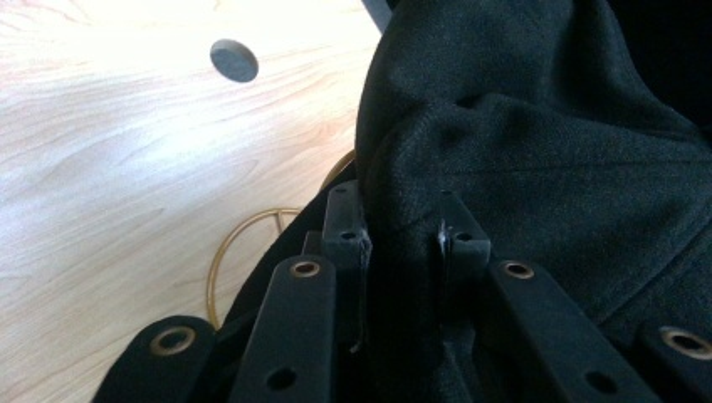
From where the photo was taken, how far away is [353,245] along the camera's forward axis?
0.261 ft

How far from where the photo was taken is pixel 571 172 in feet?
0.507

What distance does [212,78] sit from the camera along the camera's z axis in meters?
0.349

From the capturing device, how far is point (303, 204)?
1.218ft

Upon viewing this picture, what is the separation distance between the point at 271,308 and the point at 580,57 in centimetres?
20.8

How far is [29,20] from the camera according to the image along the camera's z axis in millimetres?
274

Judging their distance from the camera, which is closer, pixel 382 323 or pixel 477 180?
pixel 382 323

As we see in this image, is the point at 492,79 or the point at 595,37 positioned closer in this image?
the point at 492,79

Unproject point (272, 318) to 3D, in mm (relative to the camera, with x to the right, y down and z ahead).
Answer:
(-14, 19, 60)

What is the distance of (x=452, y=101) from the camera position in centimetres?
14.6

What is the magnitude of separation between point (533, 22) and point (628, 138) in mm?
70

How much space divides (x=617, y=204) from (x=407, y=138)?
0.395 feet

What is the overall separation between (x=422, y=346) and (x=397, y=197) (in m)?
0.034

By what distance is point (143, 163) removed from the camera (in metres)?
0.293

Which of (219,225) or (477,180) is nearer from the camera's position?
(477,180)

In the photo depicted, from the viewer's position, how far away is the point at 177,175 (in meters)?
0.306

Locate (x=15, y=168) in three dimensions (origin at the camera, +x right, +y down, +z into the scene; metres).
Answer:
(-0.231, -0.023, 0.246)

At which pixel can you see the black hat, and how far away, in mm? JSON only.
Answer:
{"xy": [538, 143], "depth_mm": 153}
